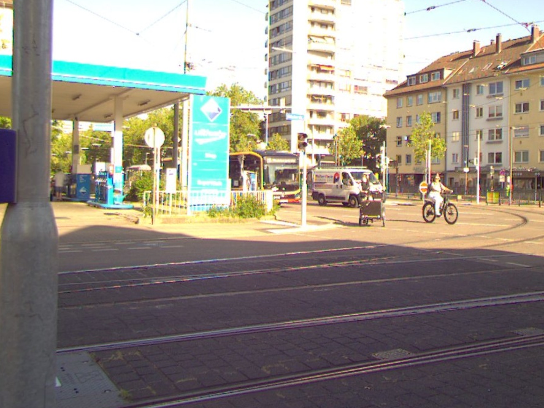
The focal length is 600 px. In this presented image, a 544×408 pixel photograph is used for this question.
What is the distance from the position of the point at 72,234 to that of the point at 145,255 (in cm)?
524

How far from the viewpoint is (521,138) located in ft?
229

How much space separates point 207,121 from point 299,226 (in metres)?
4.82

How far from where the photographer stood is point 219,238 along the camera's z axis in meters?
13.9

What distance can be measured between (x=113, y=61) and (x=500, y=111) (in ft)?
198

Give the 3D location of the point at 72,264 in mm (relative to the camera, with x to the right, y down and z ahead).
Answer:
(-2944, 856, 9086)

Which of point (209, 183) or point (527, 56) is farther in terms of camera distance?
point (527, 56)

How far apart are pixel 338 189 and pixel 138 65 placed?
15.6 metres

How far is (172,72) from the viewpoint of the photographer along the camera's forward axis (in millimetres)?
23483

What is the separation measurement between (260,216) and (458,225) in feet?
20.7

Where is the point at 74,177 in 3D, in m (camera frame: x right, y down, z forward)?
(-10.23, -1.36, 31.71)

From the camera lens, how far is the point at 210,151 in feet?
65.6

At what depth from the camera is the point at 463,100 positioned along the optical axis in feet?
252

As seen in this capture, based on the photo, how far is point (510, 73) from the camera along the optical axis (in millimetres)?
70743

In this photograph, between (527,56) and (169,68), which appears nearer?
(169,68)

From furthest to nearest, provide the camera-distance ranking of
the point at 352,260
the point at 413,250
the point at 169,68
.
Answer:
the point at 169,68 > the point at 413,250 > the point at 352,260

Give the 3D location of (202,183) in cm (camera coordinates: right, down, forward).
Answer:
(-228, -65, 1985)

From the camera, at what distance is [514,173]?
72.7 metres

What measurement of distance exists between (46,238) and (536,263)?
34.4 ft

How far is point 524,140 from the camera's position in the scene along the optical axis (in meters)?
69.3

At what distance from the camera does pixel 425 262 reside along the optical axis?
9.60 m

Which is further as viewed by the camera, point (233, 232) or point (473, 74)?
point (473, 74)

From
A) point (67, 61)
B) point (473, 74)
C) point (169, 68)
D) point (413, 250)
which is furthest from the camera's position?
point (473, 74)
